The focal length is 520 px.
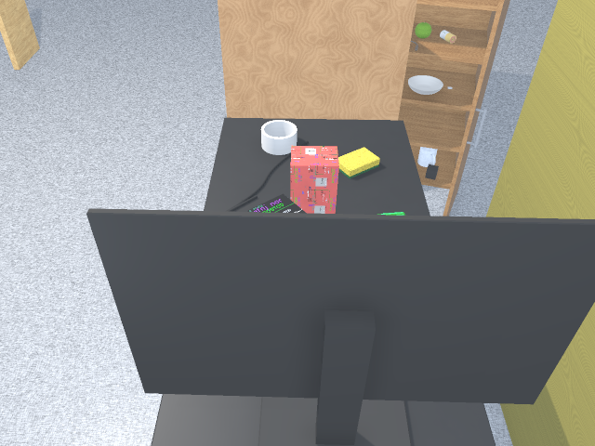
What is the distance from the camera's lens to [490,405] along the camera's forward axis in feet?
5.14

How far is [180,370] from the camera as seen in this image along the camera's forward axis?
0.68 meters

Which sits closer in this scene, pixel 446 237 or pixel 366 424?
pixel 446 237

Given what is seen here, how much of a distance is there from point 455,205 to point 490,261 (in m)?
1.79

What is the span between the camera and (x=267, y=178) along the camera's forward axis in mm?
1230

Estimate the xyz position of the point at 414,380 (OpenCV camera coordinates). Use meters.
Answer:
(0.152, 0.205, 0.688)

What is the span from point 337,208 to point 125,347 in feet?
3.11

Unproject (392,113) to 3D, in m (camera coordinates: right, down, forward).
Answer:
(0.287, -0.330, 1.567)

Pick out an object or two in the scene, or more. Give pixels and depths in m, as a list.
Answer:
- sponge (358, 163): 1.248 m
- monitor (348, 278): 0.558 m

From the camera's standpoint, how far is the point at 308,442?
0.76 m

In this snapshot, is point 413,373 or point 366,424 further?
point 366,424

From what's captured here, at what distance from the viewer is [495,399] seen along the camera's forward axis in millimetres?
714

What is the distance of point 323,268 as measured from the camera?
0.55m

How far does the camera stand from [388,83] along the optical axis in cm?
150.0

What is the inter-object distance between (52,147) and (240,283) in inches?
91.92

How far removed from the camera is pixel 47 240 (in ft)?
6.75

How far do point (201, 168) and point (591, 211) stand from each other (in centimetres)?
172.5

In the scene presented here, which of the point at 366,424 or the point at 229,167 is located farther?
the point at 229,167
